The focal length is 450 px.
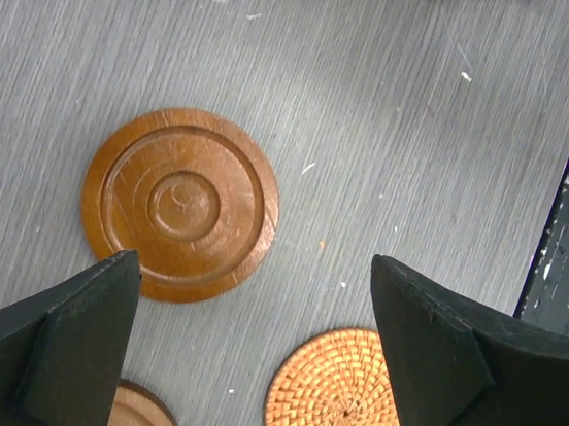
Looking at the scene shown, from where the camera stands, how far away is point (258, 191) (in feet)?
0.847

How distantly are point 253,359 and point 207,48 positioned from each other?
0.617 feet

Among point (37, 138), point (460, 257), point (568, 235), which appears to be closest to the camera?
point (37, 138)

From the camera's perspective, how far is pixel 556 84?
1.037 feet

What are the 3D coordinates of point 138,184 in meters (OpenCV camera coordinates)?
(-0.081, -0.016, 0.242)

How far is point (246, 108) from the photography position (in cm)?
26.3

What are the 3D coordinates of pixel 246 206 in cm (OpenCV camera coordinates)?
(-2.2, -0.4, 25.7)

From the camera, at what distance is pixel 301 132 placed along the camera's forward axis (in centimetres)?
27.2

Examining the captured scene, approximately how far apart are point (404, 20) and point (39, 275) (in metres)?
0.268

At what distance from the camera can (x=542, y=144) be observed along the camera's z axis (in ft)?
1.037

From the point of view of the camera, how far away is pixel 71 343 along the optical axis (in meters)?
0.095

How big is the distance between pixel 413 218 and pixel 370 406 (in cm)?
12.4

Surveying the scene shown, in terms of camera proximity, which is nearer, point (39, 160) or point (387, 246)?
point (39, 160)

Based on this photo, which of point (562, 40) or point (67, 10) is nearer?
point (67, 10)

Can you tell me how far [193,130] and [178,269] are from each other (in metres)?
0.079

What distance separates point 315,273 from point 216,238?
68mm

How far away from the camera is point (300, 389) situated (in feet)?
0.905

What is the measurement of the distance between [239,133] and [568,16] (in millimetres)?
248

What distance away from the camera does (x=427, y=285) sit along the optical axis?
11.3cm

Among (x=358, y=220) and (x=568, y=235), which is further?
(x=568, y=235)

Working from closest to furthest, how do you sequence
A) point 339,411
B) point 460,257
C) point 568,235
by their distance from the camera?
point 339,411 → point 460,257 → point 568,235

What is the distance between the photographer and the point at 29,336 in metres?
0.078

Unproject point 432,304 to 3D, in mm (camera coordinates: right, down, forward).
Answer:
(32, 20, 100)
